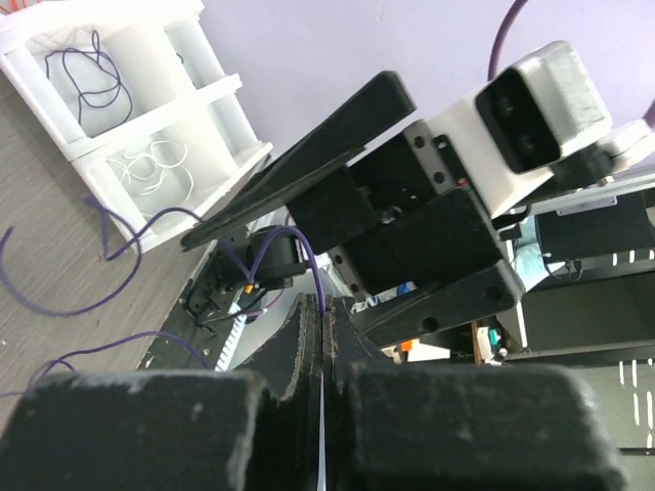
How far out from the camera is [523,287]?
190mm

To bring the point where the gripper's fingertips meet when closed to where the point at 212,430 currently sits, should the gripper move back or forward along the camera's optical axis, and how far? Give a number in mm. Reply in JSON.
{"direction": "back", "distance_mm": 116}

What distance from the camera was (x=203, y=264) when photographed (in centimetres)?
59.2

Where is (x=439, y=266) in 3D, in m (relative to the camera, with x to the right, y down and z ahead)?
(0.056, 0.010, 0.204)

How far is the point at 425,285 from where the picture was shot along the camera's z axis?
0.199 meters

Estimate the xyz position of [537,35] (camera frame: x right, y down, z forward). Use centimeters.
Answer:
(32.1, -32.6, 60.9)

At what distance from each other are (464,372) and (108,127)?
1.836ft

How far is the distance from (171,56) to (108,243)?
25.0 centimetres

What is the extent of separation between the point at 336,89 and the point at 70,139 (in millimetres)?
456

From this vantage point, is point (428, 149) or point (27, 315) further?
point (27, 315)

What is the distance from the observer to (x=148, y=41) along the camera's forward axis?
495 millimetres

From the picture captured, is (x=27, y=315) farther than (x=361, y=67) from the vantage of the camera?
No

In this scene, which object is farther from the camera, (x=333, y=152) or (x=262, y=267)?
(x=262, y=267)

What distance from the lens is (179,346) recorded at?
0.514 m

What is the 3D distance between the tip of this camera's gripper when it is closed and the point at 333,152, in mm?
74

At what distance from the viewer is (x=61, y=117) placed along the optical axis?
39.8cm

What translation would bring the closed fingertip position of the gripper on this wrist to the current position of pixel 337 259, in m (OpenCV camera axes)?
(0.009, -0.011, 0.093)

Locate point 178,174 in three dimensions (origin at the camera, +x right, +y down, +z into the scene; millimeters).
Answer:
(-218, -107, 583)

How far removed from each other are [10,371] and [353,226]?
33.9 cm

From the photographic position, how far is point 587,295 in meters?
3.257

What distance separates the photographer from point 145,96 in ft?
1.763

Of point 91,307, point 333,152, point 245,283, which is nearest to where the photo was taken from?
point 333,152

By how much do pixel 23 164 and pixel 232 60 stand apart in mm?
431

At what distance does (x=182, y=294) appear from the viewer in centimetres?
54.2

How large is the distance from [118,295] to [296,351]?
0.436 meters

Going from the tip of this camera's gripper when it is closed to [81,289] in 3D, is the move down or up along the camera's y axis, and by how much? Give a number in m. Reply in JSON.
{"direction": "down", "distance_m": 0.026}

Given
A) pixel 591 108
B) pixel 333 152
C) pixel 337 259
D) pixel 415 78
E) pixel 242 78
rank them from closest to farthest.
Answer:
pixel 591 108, pixel 333 152, pixel 337 259, pixel 415 78, pixel 242 78
